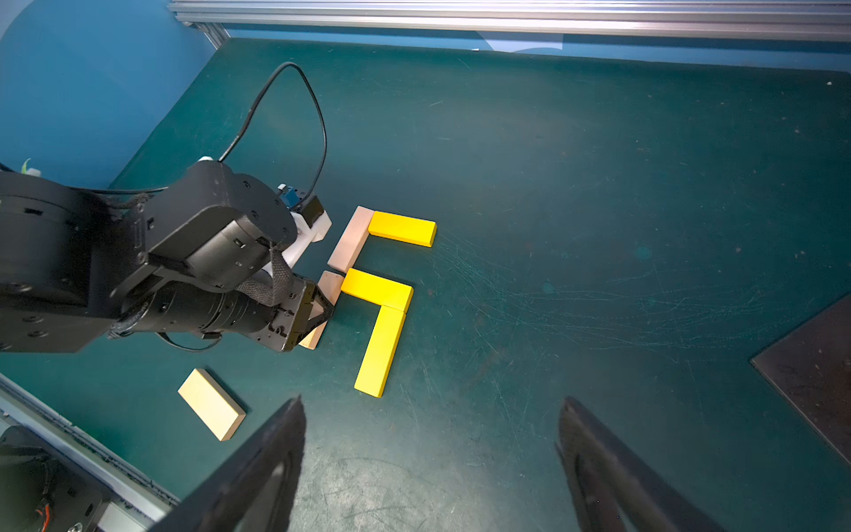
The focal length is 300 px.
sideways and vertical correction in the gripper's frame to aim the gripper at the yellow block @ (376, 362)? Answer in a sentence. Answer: The sideways and vertical offset from the gripper's axis to the yellow block @ (376, 362) is 2.2 inches left and 6.7 inches down.
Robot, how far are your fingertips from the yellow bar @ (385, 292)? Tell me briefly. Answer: 11.3 inches, roughly.
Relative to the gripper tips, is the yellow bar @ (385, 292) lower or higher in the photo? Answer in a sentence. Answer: The yellow bar @ (385, 292) is higher in the photo.
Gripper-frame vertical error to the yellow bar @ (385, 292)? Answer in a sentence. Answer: The gripper's vertical error to the yellow bar @ (385, 292), expressed in its own frame, is 4.7 inches down.
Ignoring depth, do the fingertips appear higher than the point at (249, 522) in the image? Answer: Yes.
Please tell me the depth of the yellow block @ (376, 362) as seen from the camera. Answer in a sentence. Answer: It's about 13.6 inches away.
